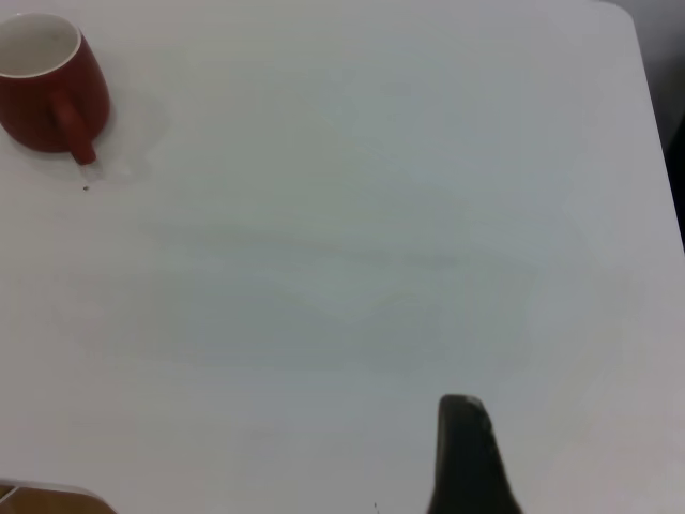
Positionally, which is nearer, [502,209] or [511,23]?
[502,209]

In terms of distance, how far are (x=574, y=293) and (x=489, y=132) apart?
17.5 cm

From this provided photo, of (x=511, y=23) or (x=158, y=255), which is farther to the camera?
(x=511, y=23)

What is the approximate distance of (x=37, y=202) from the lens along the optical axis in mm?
549

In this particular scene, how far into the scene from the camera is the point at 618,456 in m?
0.466

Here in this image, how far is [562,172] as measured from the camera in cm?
59.1

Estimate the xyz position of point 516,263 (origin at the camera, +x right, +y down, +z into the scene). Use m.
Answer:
(0.149, 0.001, 0.542)

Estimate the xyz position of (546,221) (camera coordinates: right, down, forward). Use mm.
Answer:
(181, -36, 565)

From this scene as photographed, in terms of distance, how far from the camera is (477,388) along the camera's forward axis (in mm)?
487

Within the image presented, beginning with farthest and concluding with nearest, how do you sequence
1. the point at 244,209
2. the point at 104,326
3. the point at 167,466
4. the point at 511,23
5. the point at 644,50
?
1. the point at 644,50
2. the point at 511,23
3. the point at 244,209
4. the point at 104,326
5. the point at 167,466

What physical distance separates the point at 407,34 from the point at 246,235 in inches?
11.30

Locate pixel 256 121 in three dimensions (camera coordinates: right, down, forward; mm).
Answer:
(-74, -131, 605)

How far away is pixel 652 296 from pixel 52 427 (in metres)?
0.467

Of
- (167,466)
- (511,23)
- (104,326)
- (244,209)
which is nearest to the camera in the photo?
(167,466)

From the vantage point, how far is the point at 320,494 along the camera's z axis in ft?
1.456

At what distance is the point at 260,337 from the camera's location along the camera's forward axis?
0.499 meters

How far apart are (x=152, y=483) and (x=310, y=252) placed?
211 mm

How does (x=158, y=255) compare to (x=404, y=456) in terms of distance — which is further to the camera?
(x=158, y=255)

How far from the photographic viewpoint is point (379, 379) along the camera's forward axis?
1.596 feet

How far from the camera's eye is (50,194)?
0.554 meters

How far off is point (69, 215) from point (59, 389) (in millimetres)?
151

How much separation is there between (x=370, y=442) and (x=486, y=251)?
0.625ft

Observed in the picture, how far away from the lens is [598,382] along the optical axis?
0.493m
